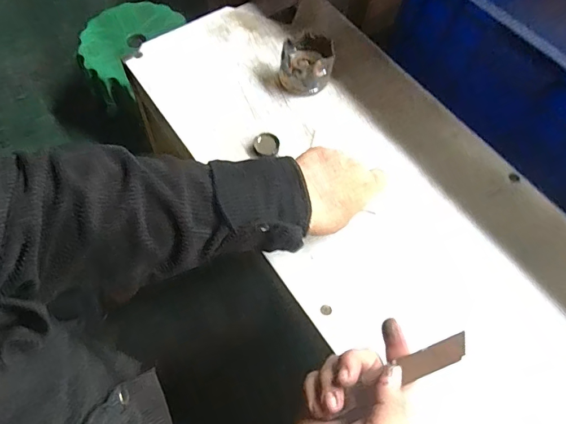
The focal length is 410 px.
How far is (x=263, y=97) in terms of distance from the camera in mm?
523

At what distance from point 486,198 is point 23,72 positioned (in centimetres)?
133.9

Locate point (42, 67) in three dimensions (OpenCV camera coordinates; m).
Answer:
(-0.761, -0.457, 1.243)

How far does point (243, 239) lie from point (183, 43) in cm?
35.2

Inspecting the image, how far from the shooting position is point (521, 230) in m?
0.485

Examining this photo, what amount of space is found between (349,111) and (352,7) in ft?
1.047

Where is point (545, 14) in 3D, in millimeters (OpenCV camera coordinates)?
(537, -406, 878)

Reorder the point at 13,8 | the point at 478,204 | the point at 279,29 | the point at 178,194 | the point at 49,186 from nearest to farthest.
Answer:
the point at 49,186
the point at 178,194
the point at 478,204
the point at 279,29
the point at 13,8

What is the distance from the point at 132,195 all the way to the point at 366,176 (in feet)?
0.686

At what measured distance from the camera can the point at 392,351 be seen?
0.309 m

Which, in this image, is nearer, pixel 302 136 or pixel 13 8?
pixel 302 136

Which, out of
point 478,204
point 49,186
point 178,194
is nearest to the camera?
point 49,186

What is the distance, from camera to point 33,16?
1384 mm

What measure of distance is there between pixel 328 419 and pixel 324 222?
15.6cm

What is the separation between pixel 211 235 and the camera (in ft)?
1.068

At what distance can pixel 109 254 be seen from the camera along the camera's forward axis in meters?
0.298

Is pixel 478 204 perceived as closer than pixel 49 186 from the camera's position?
No

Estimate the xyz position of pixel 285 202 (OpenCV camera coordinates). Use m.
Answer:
(0.001, -0.008, 0.338)

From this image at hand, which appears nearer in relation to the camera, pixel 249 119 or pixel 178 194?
pixel 178 194

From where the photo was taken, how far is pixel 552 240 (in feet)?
1.551

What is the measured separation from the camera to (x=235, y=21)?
0.587 meters

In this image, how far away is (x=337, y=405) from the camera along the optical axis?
288 mm

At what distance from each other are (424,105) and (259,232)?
315 mm
